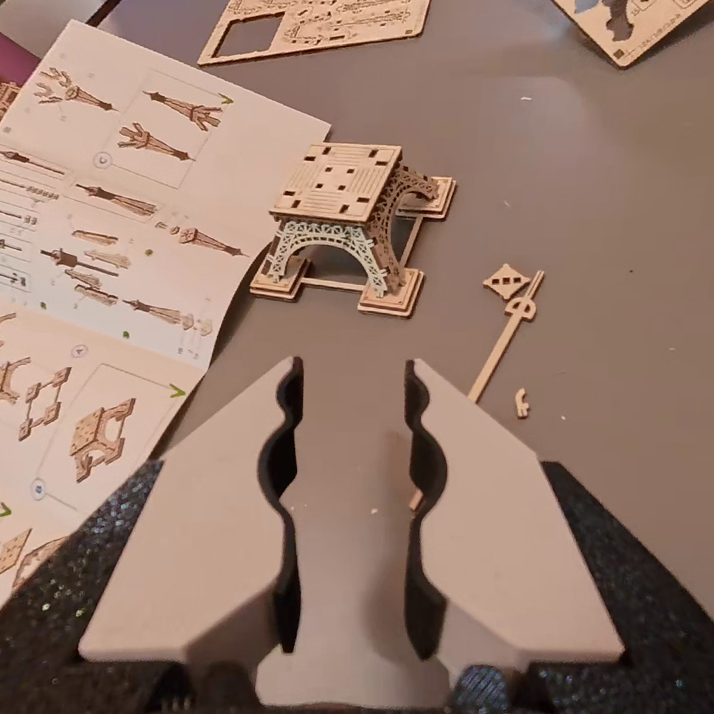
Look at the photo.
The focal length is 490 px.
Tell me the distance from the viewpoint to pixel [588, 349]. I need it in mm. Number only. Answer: 197
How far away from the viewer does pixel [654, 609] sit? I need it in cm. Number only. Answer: 6.4
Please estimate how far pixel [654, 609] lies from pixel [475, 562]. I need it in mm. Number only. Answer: 25
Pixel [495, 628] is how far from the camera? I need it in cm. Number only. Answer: 6.2
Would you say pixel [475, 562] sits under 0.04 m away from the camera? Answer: no
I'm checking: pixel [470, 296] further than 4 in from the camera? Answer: yes
